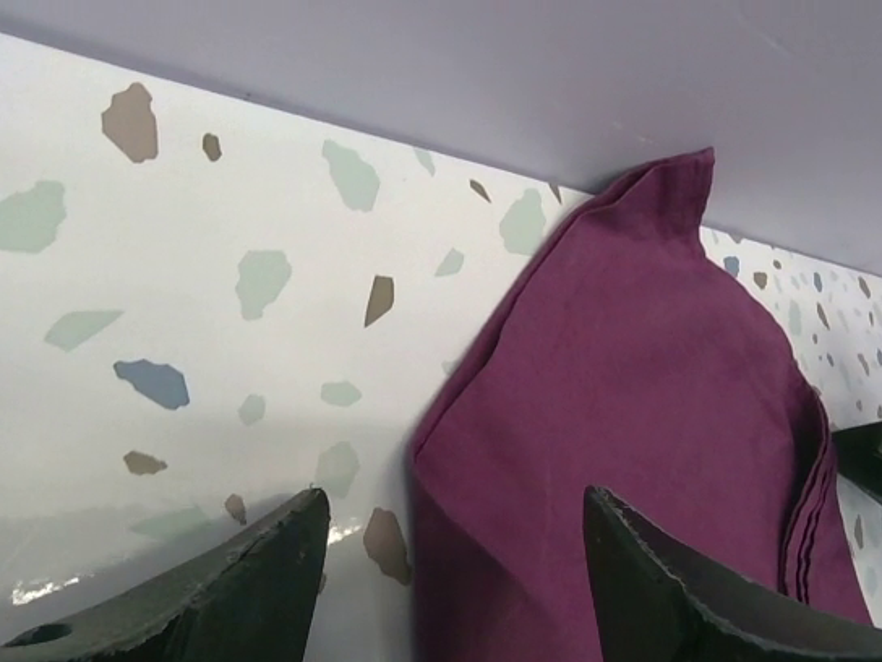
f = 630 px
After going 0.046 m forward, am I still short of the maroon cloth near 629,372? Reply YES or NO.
YES
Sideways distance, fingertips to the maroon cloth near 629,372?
Right by 0.062 m
